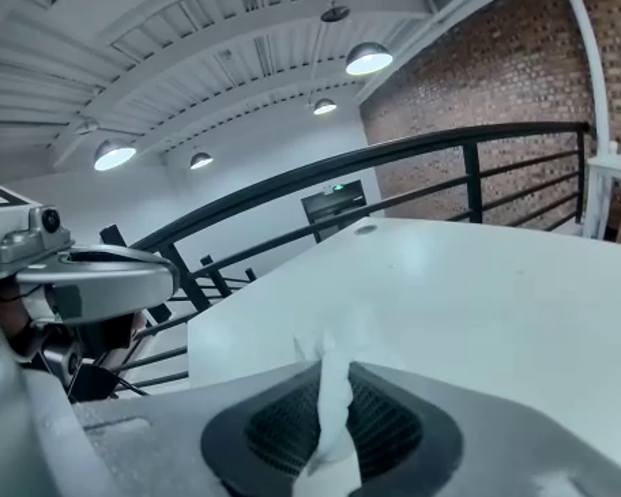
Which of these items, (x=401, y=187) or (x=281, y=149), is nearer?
(x=401, y=187)

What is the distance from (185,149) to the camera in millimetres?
4996

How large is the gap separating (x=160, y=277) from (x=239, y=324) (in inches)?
10.73

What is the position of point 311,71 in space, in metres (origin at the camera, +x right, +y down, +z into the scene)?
(-0.091, -3.347, 3.311)

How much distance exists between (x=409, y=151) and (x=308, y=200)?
5.35 m

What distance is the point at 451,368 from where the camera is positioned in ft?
0.49

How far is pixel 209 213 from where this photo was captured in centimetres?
74.9

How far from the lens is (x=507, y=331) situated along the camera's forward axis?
149 mm

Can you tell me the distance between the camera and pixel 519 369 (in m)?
0.11

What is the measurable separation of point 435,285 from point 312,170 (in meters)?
0.59

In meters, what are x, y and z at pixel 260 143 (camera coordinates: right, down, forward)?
(-1.341, -2.734, 5.169)

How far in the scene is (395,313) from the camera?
0.25 meters

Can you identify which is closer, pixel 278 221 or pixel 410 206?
pixel 410 206

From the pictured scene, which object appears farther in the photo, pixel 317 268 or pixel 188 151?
pixel 188 151

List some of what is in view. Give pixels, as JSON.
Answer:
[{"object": "tissue", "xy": [323, 454]}]

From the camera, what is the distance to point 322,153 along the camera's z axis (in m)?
5.41

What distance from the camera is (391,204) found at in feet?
2.65

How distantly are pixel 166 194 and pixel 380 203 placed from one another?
18.786ft
